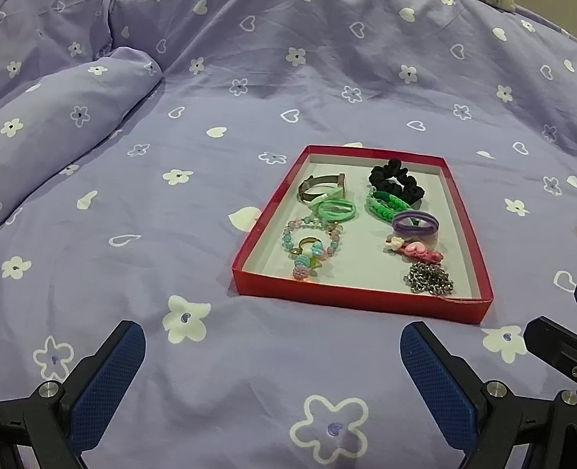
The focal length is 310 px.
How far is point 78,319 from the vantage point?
0.22m

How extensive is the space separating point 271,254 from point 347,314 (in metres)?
0.11

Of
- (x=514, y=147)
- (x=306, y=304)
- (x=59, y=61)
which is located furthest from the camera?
(x=59, y=61)

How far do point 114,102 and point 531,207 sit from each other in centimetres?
78.9

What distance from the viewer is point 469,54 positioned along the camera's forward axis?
525mm

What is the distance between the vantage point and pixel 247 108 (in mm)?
580

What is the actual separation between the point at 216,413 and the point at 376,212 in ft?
0.88

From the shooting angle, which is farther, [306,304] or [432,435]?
[306,304]

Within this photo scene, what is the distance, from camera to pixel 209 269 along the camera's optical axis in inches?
10.72

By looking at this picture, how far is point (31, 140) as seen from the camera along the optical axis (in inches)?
14.29

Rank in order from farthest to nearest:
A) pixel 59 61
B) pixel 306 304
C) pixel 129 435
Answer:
pixel 59 61, pixel 306 304, pixel 129 435

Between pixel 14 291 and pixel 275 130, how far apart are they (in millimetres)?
477

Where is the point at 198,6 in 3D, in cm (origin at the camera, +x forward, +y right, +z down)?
(55.2, -20.3, -53.8)

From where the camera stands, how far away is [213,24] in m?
0.57

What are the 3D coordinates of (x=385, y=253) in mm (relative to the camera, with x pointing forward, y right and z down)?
(292, 96, 19)

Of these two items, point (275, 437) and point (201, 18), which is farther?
point (201, 18)

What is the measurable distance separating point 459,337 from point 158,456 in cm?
21.9

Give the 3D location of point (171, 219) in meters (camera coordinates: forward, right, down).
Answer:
(0.340, -0.136, -0.018)

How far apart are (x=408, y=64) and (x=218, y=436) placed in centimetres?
70.1

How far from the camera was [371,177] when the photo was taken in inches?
15.64

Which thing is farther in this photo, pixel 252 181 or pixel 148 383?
pixel 252 181

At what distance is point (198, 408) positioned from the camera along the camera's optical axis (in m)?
0.17

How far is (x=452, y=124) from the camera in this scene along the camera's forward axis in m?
0.53
